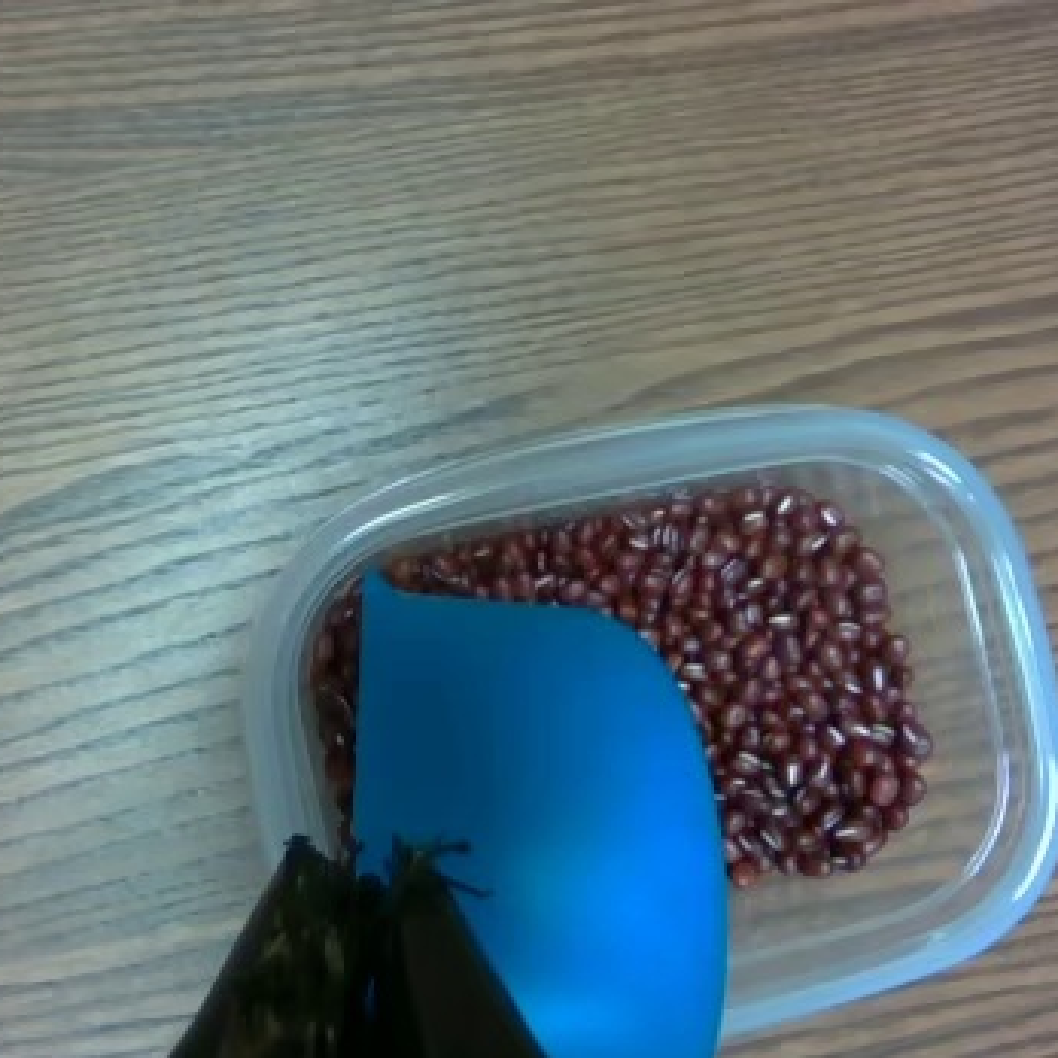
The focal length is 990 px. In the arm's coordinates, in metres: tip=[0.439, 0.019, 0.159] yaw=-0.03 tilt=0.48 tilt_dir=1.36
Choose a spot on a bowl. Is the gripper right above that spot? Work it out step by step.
Bowl: at (840, 937)
Spot straight below the gripper: (332, 724)
Offset right in the image ≈ 0.101 m
Offset up in the image ≈ -0.039 m
Image right, in the arm's axes = (cos(yaw), sin(yaw)) = (cos(-0.03), sin(-0.03)) = (1.000, -0.030)
Image up, in the arm's axes = (-sin(yaw), cos(yaw)) = (0.030, 1.000)
Move = offset right × image right + offset up × image up = 0.101 × (1.000, -0.030) + (-0.039) × (0.030, 1.000) = (0.100, -0.042) m
Goal = tip + move = (0.439, 0.019) + (0.100, -0.042) = (0.539, -0.023) m
Length of the move = √(0.100² + (-0.042)²) = 0.108 m
Lined up (within 0.02 m)? 0.108 ≥ 0.02, so no
